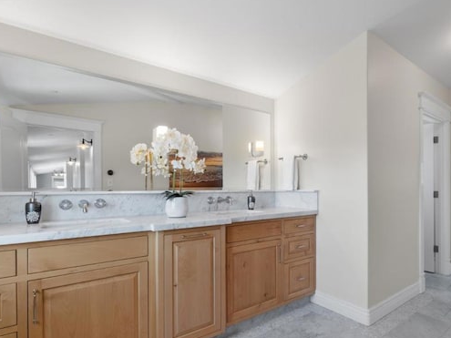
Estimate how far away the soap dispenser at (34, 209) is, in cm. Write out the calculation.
Opposite edges: (33, 191), (33, 224)
Physical span: about 20.1 cm
Apparent span = 224 - 191 = 33 px
Focal length: about 280 px
Distance = focal length * physical span / apparent span = 280 * 20.1 / 33 = 170.5 cm
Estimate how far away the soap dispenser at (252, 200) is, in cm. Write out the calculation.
Opposite edges: (251, 191), (251, 210)
Physical span: about 19.4 cm
Apparent span = 210 - 191 = 19 px
Distance = focal length * physical span / apparent span = 280 * 19.4 / 19 = 285.9 cm
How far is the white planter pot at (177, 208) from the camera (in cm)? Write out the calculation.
Opposite edges: (164, 207), (188, 207)
Physical span: about 17.0 cm
Apparent span = 188 - 164 = 24 px
Distance = focal length * physical span / apparent span = 280 * 17.0 / 24 = 198.3 cm
